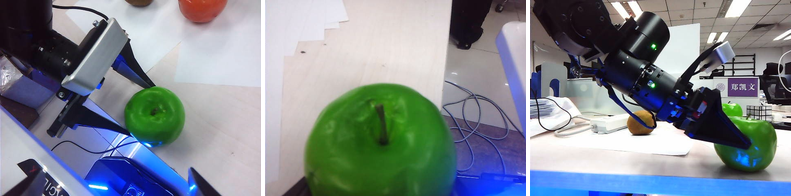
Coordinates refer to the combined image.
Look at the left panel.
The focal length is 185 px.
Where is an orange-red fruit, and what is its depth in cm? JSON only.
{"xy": [201, 9], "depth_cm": 28.6}
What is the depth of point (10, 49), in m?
0.216
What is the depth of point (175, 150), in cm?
26.3
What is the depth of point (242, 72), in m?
0.273
